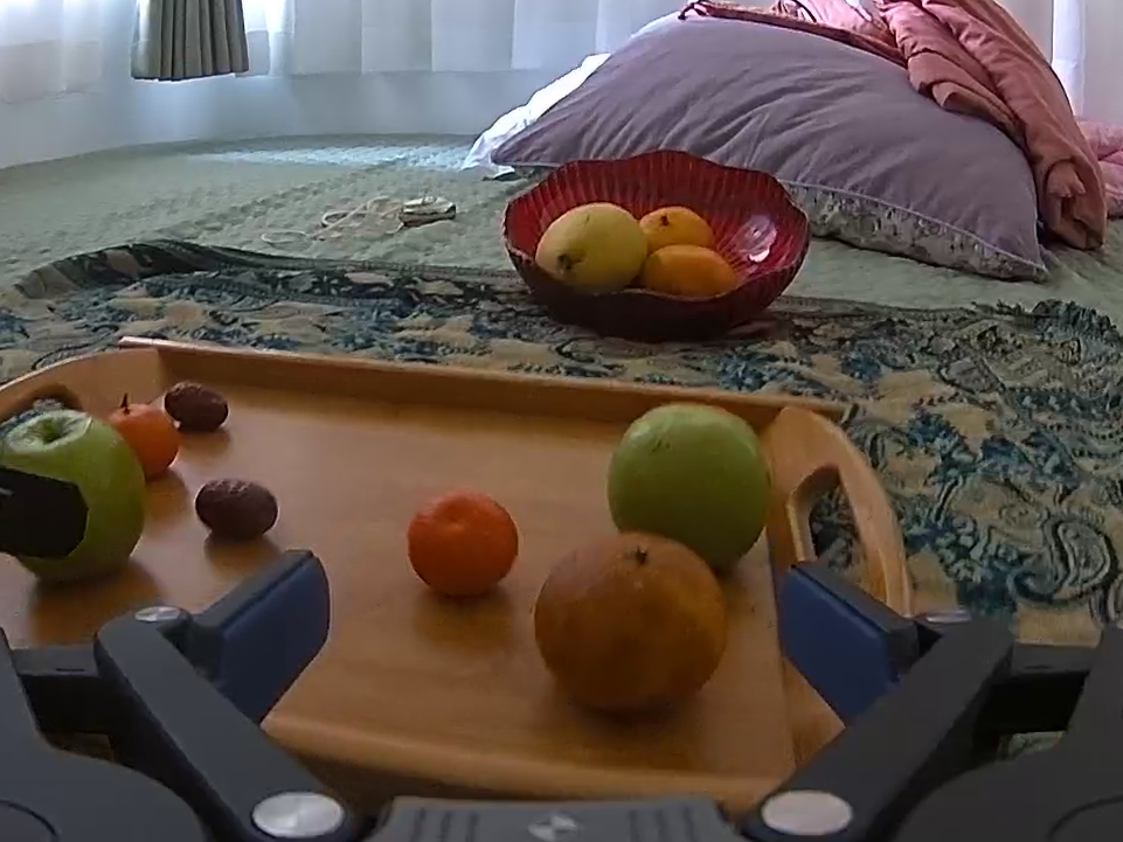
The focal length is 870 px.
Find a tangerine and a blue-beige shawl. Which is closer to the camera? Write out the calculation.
Tangerine: pixel (463, 543), depth ≈ 27.3 cm
Blue-beige shawl: pixel (1094, 453), depth ≈ 38.5 cm
Compare the depths: 27.3 < 38.5
Closer: tangerine
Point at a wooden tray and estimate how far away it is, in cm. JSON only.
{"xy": [381, 430], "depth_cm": 39.4}
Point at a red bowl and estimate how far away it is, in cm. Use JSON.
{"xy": [773, 243], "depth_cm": 61.2}
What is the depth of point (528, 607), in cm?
27.5
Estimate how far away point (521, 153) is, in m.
1.109
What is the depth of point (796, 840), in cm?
5.4
